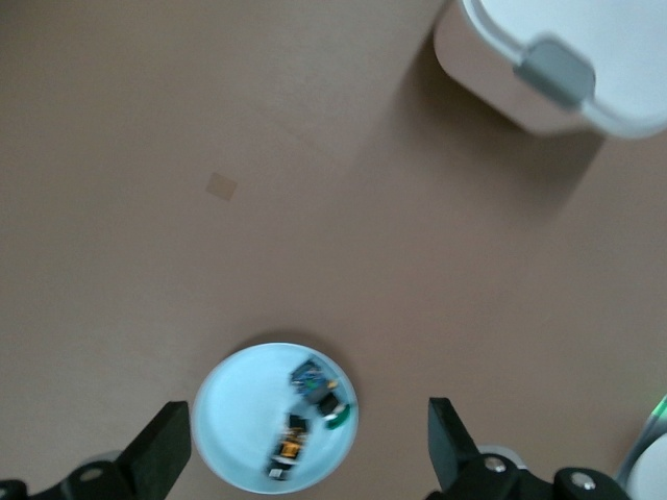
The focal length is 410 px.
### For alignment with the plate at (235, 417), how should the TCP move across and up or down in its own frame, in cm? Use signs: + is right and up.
[-11.1, -15.7]

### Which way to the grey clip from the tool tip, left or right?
right

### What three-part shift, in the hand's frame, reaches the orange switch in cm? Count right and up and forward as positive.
[-4.4, -18.3, +27.5]

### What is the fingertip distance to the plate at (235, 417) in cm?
35.4

